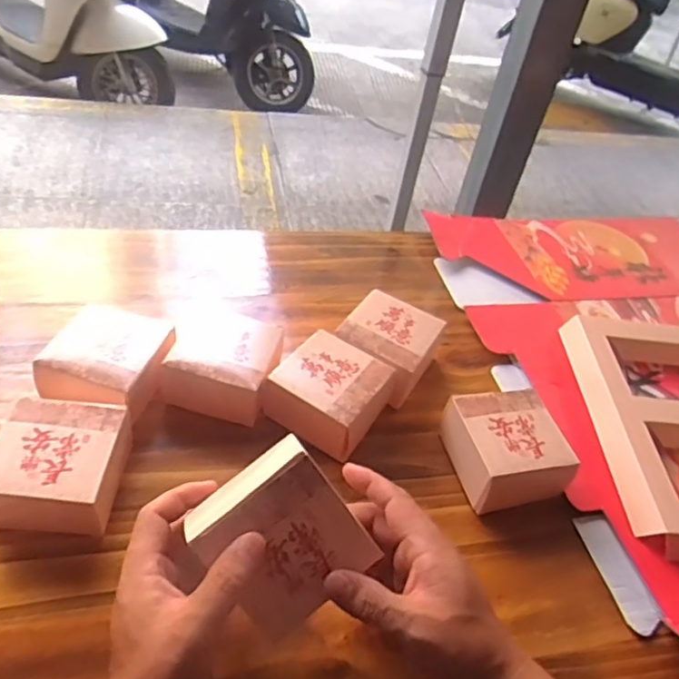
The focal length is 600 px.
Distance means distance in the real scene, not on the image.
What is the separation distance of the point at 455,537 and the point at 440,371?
194 millimetres

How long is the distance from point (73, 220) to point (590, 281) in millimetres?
1808

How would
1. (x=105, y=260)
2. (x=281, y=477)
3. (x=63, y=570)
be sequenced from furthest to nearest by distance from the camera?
1. (x=105, y=260)
2. (x=63, y=570)
3. (x=281, y=477)

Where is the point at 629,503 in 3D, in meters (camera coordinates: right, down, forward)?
(0.258, 0.146, 0.537)

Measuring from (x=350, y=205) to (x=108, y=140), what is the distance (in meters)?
1.047

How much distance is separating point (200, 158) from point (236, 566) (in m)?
2.420

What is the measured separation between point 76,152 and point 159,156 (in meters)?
0.314

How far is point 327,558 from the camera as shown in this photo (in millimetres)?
366

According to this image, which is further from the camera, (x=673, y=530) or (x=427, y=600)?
(x=673, y=530)

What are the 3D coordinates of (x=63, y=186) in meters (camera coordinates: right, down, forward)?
(-1.005, -0.556, 2.199)

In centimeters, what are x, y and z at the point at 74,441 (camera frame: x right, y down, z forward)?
(-19.9, 7.7, 45.6)

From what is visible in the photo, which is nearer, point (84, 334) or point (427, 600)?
point (427, 600)

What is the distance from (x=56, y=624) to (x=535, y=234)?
738mm

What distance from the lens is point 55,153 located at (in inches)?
92.69

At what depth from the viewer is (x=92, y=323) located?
548 millimetres

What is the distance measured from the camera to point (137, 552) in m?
0.359

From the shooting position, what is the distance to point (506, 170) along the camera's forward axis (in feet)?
3.930

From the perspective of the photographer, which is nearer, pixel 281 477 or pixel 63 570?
pixel 281 477

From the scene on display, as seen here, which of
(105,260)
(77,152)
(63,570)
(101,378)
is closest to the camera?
(63,570)

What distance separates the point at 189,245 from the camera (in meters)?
0.750

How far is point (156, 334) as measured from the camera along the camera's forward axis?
0.552m

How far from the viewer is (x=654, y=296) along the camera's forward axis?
2.646 ft

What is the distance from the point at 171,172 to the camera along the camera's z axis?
7.765ft
